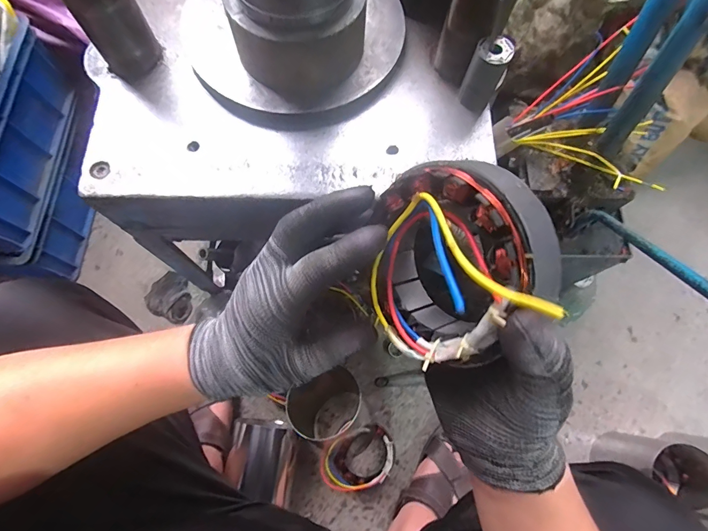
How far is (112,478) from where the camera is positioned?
38.4 centimetres

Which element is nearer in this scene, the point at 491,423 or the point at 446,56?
the point at 491,423

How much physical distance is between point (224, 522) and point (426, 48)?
0.56 meters

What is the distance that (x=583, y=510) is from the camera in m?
0.24

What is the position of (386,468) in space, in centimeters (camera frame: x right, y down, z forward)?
(5.8, 36.9, 70.1)

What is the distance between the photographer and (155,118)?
1.462 feet

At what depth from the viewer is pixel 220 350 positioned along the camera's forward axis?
0.28 meters

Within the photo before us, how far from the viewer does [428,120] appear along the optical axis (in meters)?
0.46

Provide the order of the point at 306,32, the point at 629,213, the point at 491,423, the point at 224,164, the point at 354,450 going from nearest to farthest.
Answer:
the point at 491,423 < the point at 306,32 < the point at 224,164 < the point at 354,450 < the point at 629,213

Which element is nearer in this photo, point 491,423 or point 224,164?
point 491,423

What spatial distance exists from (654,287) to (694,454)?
0.35 m

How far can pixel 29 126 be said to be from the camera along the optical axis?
2.278ft

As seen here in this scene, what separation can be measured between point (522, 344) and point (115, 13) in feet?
1.62

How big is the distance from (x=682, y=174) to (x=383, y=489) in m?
1.01

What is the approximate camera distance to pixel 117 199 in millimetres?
428

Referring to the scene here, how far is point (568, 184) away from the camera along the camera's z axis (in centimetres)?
53.7

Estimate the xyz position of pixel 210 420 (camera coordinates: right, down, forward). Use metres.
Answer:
(-0.264, 0.285, 0.706)

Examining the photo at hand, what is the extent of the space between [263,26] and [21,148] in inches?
23.18

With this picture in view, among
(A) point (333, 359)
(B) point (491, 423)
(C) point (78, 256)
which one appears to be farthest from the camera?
(C) point (78, 256)

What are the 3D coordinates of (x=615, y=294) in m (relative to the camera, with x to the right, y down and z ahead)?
(0.583, 0.064, 0.862)

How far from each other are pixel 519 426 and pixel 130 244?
0.88 m

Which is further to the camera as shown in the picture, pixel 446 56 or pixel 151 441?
pixel 446 56

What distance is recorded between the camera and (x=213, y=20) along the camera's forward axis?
0.47 meters
